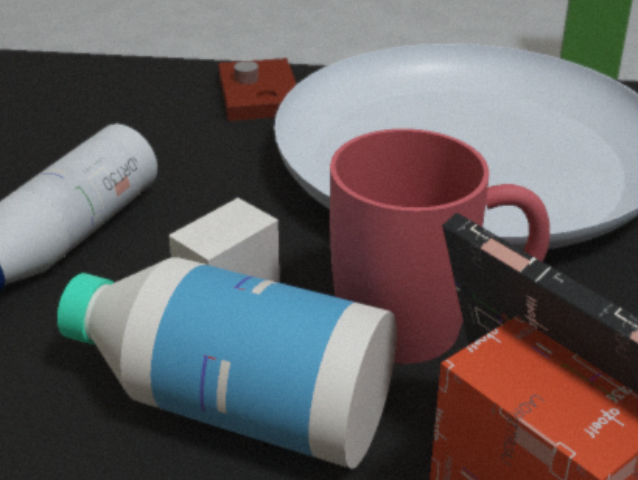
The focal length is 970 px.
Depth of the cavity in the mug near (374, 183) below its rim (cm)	8.7
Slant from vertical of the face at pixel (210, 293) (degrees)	82
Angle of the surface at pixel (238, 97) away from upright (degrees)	89
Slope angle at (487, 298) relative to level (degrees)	72
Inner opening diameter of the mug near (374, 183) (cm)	6.6
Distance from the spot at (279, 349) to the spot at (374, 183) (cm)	12.4
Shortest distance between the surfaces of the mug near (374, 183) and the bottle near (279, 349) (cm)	1.5
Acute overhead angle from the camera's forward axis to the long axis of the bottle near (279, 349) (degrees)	69
